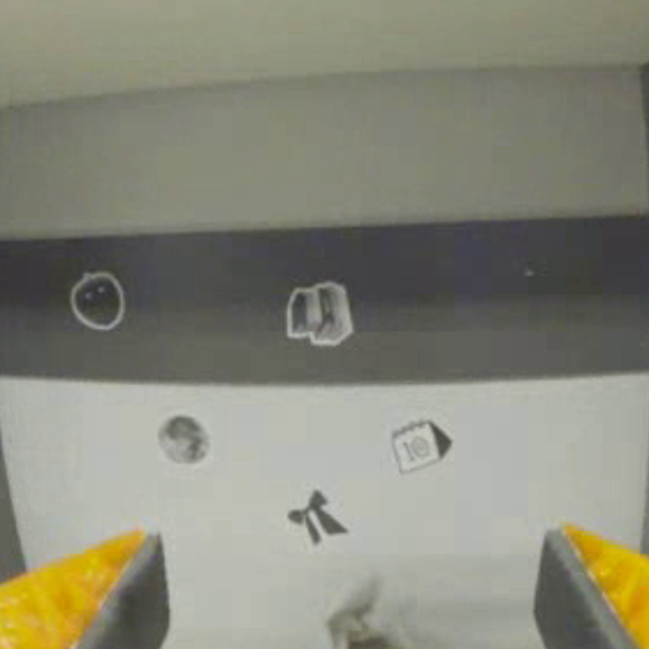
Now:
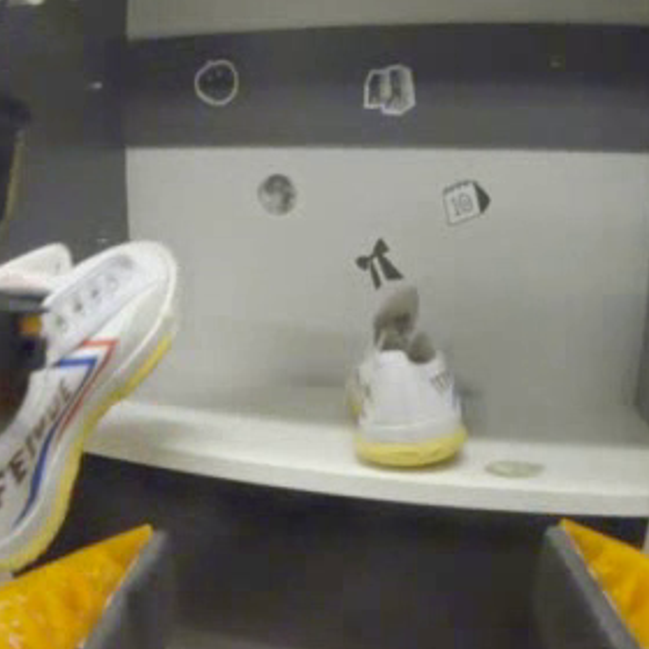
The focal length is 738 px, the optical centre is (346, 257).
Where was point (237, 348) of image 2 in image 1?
hidden
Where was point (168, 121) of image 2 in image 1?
[41, 348]
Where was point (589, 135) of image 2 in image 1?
[571, 359]
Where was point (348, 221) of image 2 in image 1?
[275, 471]
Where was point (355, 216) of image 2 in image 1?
[283, 466]
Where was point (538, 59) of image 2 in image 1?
[512, 266]
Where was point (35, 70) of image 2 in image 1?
out of view
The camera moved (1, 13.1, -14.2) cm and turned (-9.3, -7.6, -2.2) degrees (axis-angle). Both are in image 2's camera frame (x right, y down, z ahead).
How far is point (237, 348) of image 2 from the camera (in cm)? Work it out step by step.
Match in image 1: hidden, so can't triangulate
Depth ≈ 73.5 cm
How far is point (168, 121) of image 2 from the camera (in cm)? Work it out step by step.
Match in image 1: (41, 348)
Lens distortion: too large to triangulate
Depth ≈ 71.1 cm
